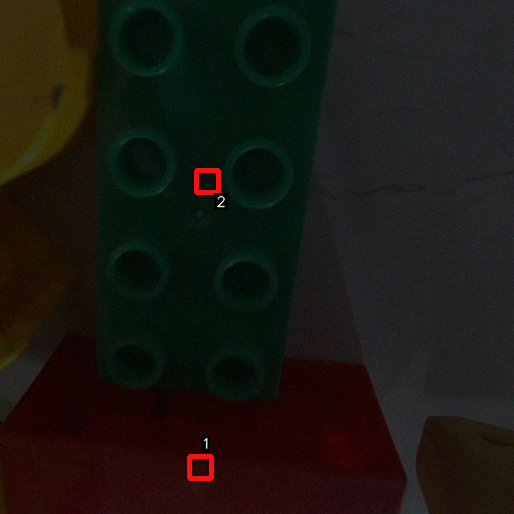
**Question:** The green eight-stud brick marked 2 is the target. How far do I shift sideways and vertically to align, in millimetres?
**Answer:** The alignment correction needed for the green eight-stud brick marked 2 in the end effector's frame is 1 mm to the left and 51 mm up.

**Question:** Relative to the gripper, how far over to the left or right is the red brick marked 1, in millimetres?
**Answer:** In the left-right direction, the red brick marked 1 is displaced from the claw by 2 mm to the left.

